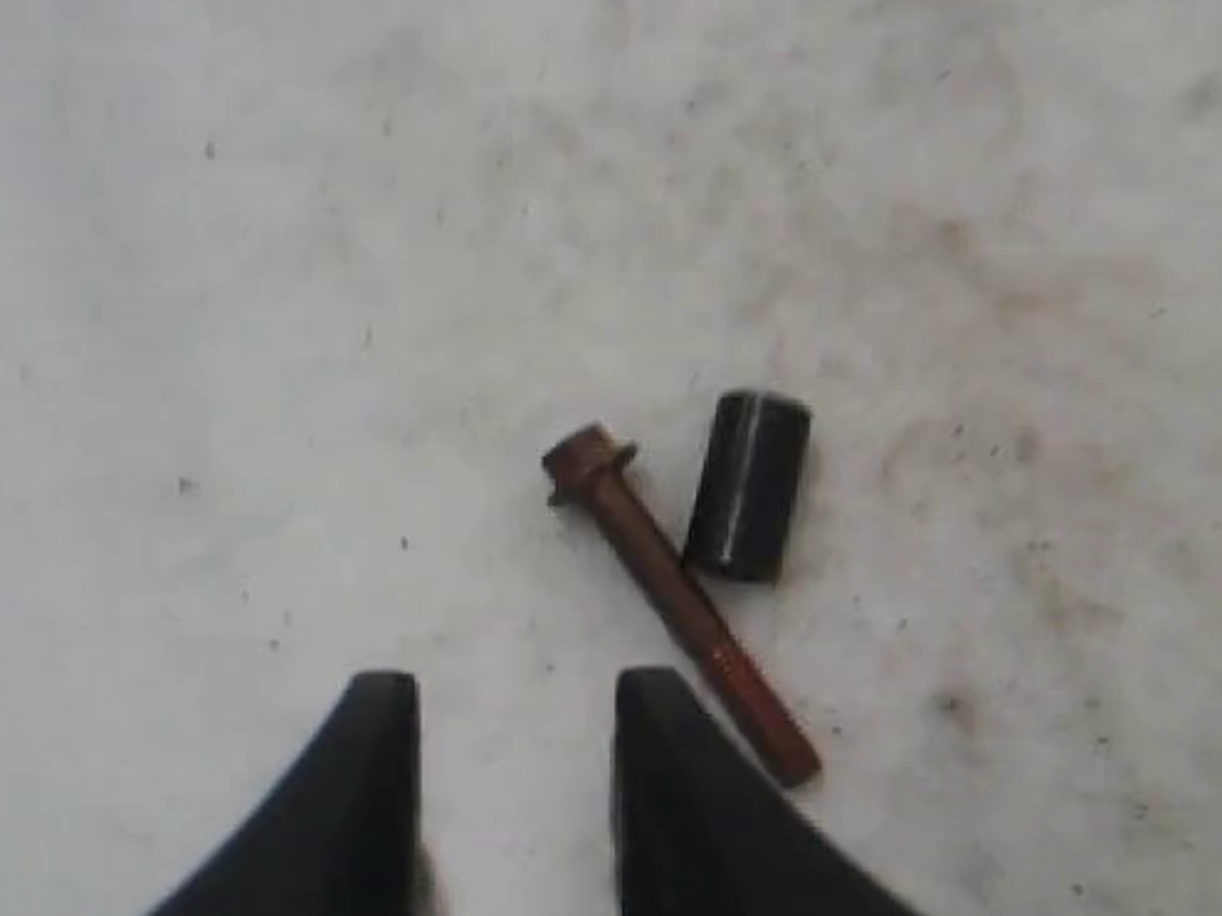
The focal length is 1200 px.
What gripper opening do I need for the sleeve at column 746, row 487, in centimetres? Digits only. 1.7
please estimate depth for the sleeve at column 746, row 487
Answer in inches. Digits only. 8.7
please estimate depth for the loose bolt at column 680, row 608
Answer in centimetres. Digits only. 22.0
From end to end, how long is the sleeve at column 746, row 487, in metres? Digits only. 0.035
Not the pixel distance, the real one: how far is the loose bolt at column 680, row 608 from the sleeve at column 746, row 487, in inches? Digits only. 1.0
